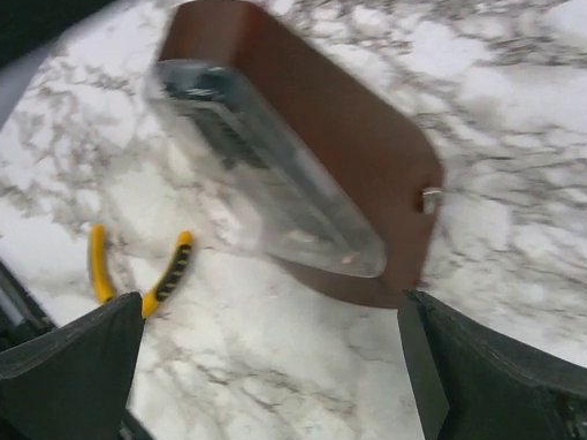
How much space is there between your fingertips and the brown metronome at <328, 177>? That's about 5.9 centimeters.
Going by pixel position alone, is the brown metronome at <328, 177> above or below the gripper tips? In the picture, the brown metronome at <328, 177> is above the gripper tips.
